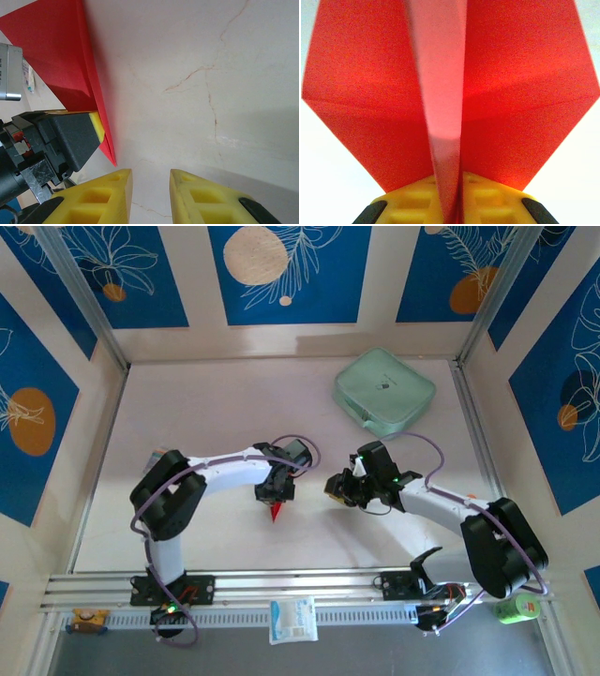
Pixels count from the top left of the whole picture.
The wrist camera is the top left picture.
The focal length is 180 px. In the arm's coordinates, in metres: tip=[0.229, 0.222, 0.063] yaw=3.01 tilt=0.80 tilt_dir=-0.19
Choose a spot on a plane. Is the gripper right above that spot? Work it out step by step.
Plane: pixel (56, 56)
Where the gripper would land: (205, 139)
Gap right in the picture ~ -0.178 m
Gap up in the picture ~ 0.042 m
Picture right, in the arm's axes = (cos(yaw), sin(yaw)) = (cos(3.01), sin(3.01)) = (-0.991, 0.131)
Picture up, in the arm's axes = (-sin(yaw), cos(yaw)) = (-0.131, -0.991)
Move = gap right * picture right + gap up * picture up = -0.178 * (-0.991, 0.131) + 0.042 * (-0.131, -0.991) = (0.171, -0.065) m
Goal = tip + move = (0.229, 0.222) + (0.171, -0.065) = (0.400, 0.157) m
Length of the move = sqrt(0.171**2 + (-0.065)**2) = 0.183 m
Lined up (within 0.02 m)? 0.183 >= 0.02, so no
